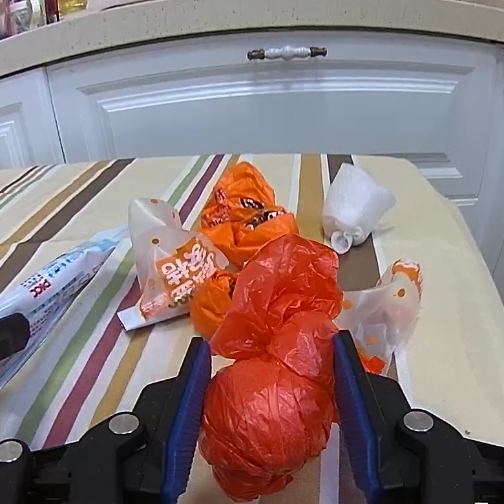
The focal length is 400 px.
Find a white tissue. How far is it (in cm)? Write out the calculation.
Position in the image: (355, 201)
Opposite edges: (327, 192), (372, 229)
Size in the image = √((372 − 327)² + (229 − 192)²) = 58 px
Real size ≈ 4.3 cm
Depth = focal length × real size / size in the image = 400 × 4.3 / 58 = 29.7 cm
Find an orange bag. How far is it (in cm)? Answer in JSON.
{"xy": [243, 216], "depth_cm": 26.9}
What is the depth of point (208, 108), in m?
0.594
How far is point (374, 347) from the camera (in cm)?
18.4
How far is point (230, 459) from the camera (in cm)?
9.5
